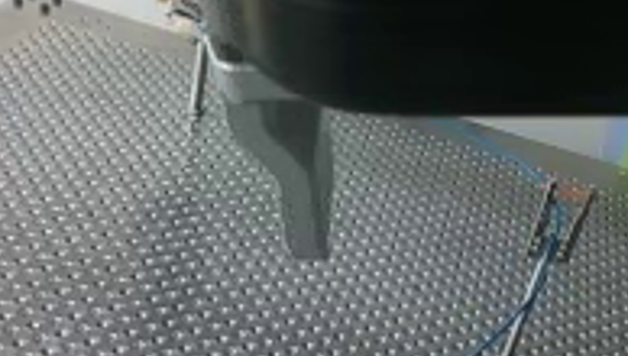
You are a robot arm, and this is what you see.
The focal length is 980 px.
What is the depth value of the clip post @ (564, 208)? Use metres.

0.700

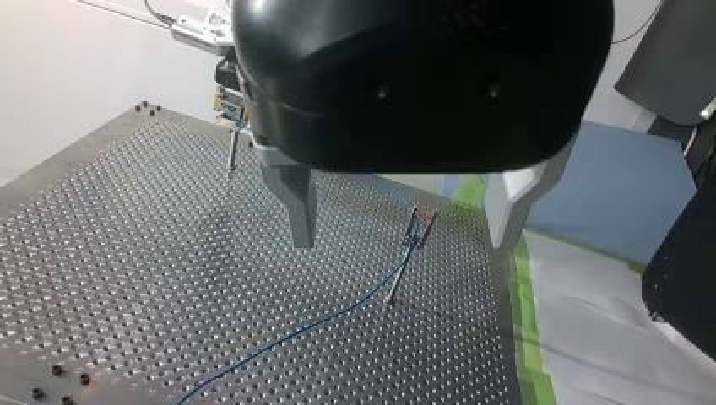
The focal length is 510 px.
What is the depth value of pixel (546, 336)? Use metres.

0.811

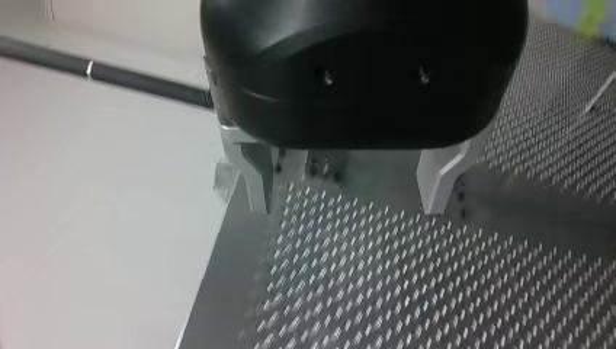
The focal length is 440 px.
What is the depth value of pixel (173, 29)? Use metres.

0.759

